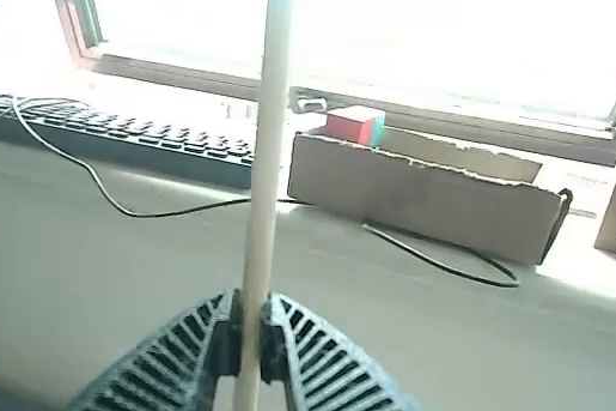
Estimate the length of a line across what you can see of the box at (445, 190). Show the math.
True size ≈ 18.0 cm
Opposite edges: (294, 150), (561, 221)
Size in pixels = sqrt((561 - 294)^2 + (221 - 150)^2) = 276 px
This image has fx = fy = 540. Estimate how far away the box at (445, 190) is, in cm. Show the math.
Distance = focal length * true size / size in pixels = 540 * 18.0 / 276 = 35.2 cm
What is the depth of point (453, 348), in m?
0.40
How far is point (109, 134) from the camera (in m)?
0.45
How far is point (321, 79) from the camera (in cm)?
79.1
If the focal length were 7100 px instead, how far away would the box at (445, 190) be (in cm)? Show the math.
Distance = focal length * true size / size in pixels = 7100 * 18.0 / 276 = 463.0 cm
